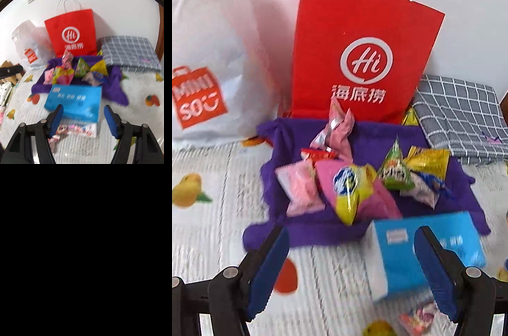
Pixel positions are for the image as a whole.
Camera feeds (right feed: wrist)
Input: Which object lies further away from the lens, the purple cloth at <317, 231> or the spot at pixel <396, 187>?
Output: The spot at pixel <396, 187> is the farther one.
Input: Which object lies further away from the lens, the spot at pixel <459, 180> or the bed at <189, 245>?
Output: The spot at pixel <459, 180> is the farther one.
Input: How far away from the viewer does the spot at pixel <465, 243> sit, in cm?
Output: The camera is 23.3 cm from the spot at pixel <465, 243>.
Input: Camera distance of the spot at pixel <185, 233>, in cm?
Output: The spot at pixel <185, 233> sits about 23.4 cm away.
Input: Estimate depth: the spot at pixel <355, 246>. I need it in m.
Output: About 0.274 m.
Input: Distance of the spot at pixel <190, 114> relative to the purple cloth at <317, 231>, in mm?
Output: They're about 259 mm apart.
